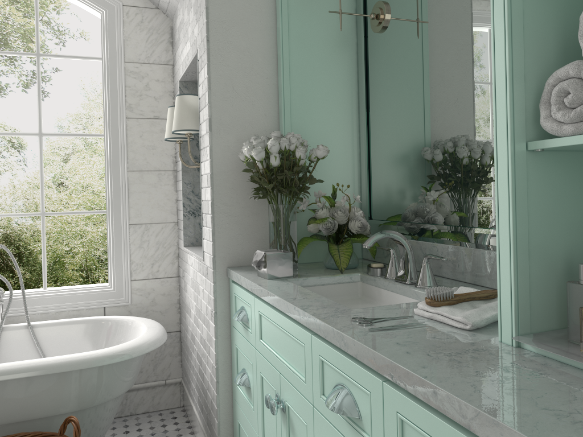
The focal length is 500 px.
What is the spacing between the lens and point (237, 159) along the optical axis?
2.48m

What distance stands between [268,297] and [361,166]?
1.06 m

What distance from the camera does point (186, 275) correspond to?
3252 mm

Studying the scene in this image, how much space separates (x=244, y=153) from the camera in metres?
2.29

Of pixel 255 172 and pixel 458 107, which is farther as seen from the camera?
pixel 255 172

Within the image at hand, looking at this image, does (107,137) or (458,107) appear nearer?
(458,107)

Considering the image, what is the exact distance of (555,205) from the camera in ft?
3.78

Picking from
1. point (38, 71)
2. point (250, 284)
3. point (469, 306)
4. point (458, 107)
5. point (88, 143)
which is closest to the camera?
point (469, 306)

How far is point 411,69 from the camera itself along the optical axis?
2212 millimetres

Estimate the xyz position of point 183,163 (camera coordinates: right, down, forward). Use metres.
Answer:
(-0.67, -0.21, 3.13)

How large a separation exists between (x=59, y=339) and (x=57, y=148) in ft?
18.6

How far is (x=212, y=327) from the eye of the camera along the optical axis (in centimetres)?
248

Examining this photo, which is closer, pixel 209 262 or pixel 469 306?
pixel 469 306

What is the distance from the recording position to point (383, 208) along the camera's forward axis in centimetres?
247

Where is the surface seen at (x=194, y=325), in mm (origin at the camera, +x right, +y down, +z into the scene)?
(-573, 760, 2995)

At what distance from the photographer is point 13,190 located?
25.4 feet

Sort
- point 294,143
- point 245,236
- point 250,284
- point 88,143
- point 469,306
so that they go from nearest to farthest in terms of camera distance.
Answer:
1. point 469,306
2. point 250,284
3. point 294,143
4. point 245,236
5. point 88,143

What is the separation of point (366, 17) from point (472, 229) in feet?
4.24

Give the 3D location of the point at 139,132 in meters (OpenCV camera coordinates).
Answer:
(-1.05, -0.45, 3.48)

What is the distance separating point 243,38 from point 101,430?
7.02 ft

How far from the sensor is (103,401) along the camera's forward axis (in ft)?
8.23

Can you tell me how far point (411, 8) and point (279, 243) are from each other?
118 centimetres

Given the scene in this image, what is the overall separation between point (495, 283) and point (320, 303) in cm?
63
